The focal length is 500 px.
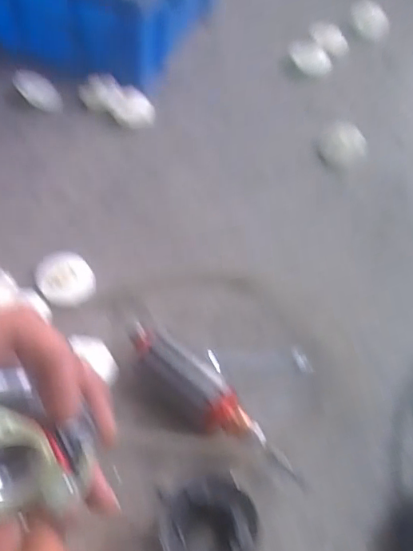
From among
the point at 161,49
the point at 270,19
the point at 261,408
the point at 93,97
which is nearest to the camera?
the point at 261,408

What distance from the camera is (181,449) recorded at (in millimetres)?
433

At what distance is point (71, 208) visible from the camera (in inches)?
24.21

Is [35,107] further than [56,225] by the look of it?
Yes

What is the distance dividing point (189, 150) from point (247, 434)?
395 millimetres

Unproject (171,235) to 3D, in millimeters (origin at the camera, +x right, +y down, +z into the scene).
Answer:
(-44, -50, 628)

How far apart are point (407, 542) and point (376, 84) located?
2.013 feet

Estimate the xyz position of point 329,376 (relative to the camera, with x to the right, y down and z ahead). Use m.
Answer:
(0.125, 0.103, 0.511)

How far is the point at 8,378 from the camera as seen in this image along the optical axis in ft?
0.612

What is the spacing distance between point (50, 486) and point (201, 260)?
0.442 meters

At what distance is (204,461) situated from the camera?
1.413 feet

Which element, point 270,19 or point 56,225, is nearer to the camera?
point 56,225

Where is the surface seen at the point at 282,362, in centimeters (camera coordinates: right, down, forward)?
(7.8, 9.0, 51.4)

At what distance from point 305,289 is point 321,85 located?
0.350m

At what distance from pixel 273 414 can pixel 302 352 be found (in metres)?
0.076

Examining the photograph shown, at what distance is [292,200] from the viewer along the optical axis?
2.095 feet

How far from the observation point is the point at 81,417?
20.4 centimetres

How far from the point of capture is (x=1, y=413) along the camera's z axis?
0.604 ft

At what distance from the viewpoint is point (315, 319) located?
54.4cm

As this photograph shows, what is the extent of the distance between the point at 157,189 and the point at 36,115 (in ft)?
0.707

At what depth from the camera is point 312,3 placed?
3.722 feet

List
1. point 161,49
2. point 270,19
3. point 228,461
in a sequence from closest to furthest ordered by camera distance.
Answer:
point 228,461 → point 161,49 → point 270,19

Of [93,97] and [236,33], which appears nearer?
[93,97]
